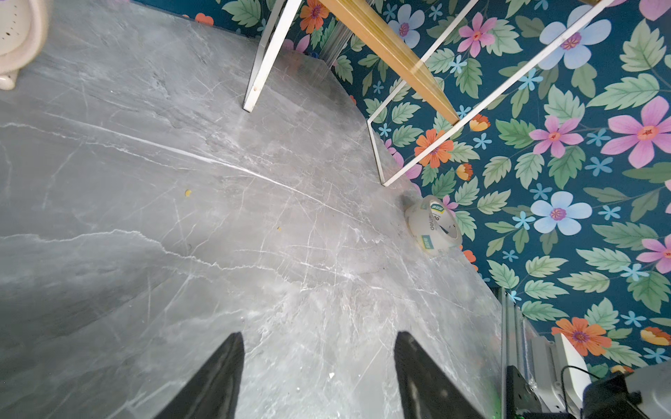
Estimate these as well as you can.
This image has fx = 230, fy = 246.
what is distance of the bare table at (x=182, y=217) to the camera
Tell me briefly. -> 0.206 metres.
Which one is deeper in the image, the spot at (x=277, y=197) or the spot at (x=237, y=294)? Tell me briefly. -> It's the spot at (x=277, y=197).
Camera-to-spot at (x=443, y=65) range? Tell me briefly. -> 0.525 metres.
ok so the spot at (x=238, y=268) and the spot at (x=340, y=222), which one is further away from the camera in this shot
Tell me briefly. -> The spot at (x=340, y=222) is deeper.
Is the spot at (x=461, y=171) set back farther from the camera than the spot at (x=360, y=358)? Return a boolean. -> true
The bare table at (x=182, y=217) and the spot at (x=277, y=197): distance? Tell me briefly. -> Around 0.106 metres.
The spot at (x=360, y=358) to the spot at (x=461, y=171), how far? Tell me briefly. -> approx 0.496 metres
